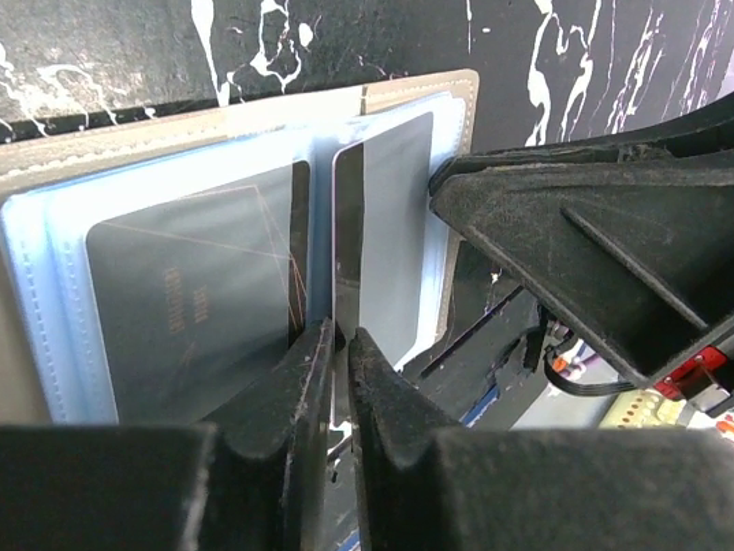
Input: How far from the camera would you say pixel x=384, y=179 is?
a: 15 centimetres
b: 40 centimetres
c: 64 centimetres
d: 24 centimetres
Output: a
Input: How far from the camera would you say pixel x=323, y=116 is?
a: 18 centimetres
b: 13 centimetres
c: 36 centimetres
d: 26 centimetres
Output: b
Input: How far from the camera would you say pixel x=268, y=89 is?
a: 52 centimetres
b: 25 centimetres
c: 12 centimetres
d: 6 centimetres
Output: c
Input: How far from the camera would you say pixel x=52, y=364 is?
a: 26 centimetres
b: 9 centimetres
c: 5 centimetres
d: 15 centimetres
Output: b
Input: How far from the camera would you say pixel x=97, y=337 is?
a: 5 centimetres
b: 9 centimetres
Output: b
Input: How far from the camera would you say pixel x=675, y=30 is?
a: 33 centimetres
b: 8 centimetres
c: 4 centimetres
d: 17 centimetres
Output: a
